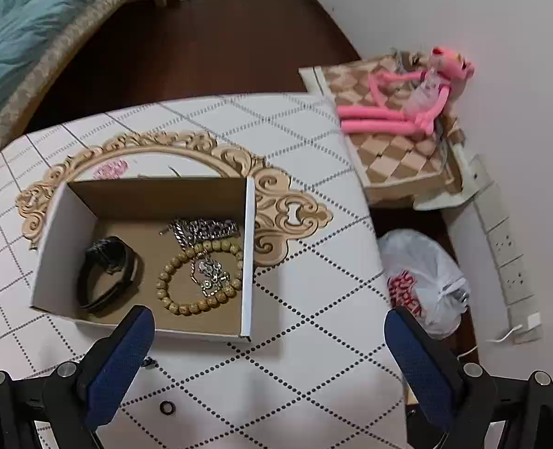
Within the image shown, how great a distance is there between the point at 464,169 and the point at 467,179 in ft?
0.09

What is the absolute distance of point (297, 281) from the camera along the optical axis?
0.835 ft

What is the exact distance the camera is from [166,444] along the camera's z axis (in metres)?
0.18

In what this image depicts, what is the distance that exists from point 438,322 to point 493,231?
0.801 ft

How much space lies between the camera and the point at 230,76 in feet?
3.57

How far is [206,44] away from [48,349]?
1.48 meters

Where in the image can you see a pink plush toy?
(410, 108)

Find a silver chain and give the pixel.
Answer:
[204, 229]

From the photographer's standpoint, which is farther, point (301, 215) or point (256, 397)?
point (301, 215)

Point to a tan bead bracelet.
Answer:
(178, 284)

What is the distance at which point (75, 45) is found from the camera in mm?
619

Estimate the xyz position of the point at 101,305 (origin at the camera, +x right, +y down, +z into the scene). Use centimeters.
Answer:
(-16.1, 7.5, 22.1)

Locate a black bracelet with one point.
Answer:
(109, 275)

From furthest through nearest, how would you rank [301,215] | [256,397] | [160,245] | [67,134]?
[67,134], [301,215], [160,245], [256,397]

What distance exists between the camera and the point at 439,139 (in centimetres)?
64.1

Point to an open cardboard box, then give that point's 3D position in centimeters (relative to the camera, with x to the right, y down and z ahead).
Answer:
[53, 237], at (-19.2, 1.1, 19.2)

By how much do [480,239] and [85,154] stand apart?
2.630ft

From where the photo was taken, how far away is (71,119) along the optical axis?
954 millimetres

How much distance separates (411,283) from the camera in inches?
21.15

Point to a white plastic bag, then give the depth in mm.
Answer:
(424, 279), 546 mm

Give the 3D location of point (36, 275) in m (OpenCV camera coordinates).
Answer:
(-0.193, 0.040, 0.168)

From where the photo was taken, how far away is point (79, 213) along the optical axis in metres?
0.23

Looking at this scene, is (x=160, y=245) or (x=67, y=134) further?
(x=67, y=134)
